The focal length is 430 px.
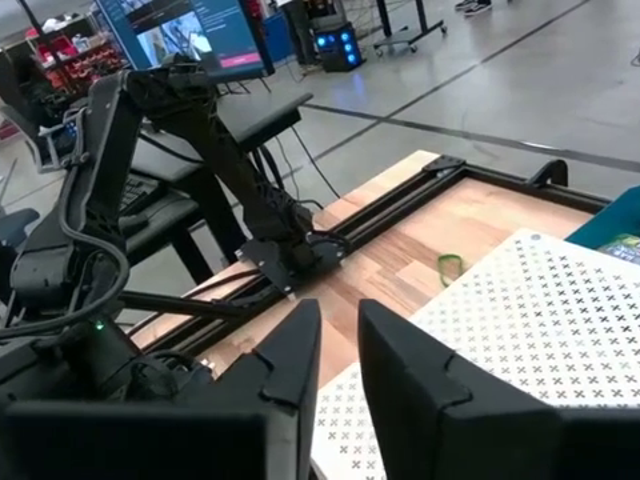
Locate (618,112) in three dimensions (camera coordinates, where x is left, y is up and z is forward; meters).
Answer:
(-1.752, 0.750, 2.633)

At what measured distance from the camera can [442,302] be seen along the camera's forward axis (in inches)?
17.06

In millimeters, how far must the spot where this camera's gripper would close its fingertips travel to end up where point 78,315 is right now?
263

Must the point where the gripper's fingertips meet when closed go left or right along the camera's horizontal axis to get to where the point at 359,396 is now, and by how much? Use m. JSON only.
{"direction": "right", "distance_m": 0.028}

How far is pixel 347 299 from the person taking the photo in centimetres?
68.7

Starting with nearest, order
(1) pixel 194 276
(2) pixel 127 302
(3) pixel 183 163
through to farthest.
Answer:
(2) pixel 127 302 → (3) pixel 183 163 → (1) pixel 194 276

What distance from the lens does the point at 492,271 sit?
0.45 metres

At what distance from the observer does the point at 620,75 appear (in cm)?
300.0

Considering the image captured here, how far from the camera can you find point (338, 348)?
0.61 metres

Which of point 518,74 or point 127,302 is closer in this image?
point 127,302

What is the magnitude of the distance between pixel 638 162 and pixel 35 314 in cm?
264.3

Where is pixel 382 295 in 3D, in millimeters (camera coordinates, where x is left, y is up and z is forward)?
(-94, -85, 669)

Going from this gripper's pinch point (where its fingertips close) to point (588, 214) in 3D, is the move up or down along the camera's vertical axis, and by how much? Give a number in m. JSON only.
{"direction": "up", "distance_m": 0.058}

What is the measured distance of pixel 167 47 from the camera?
3.733 feet

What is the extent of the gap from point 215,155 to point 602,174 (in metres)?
2.29

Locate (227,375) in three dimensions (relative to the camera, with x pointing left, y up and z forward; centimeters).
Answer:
(1.5, -2.1, 6.7)

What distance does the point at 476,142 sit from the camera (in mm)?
2891

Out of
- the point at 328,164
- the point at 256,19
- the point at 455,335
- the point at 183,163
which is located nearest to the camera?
the point at 455,335

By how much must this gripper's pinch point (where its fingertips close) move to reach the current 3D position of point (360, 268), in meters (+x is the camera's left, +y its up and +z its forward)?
(-0.063, -0.029, 0.626)

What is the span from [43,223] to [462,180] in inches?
28.42

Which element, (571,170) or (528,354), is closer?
(528,354)

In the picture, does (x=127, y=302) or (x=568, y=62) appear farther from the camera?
(x=568, y=62)

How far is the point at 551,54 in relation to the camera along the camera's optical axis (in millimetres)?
3666

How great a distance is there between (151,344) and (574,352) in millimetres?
617

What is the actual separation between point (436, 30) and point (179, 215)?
5148 mm

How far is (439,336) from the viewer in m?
0.40

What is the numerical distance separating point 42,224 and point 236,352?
15.12 inches
